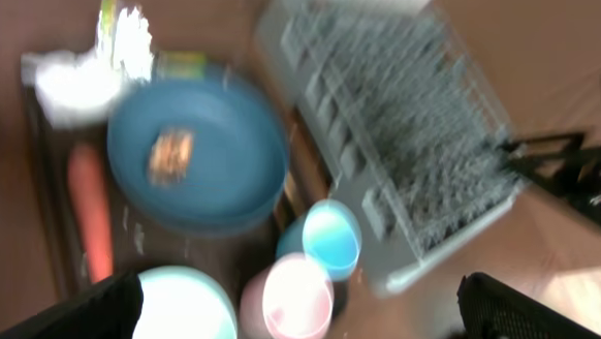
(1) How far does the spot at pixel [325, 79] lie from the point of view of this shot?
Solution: About 480 mm.
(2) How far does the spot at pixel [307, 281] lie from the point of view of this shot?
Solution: About 338 mm.
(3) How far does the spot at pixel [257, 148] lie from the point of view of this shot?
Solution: About 452 mm.
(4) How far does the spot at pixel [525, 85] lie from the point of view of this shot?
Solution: About 835 mm.
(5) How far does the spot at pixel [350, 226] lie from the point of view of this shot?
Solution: About 393 mm.
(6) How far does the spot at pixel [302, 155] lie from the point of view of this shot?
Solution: About 517 mm.
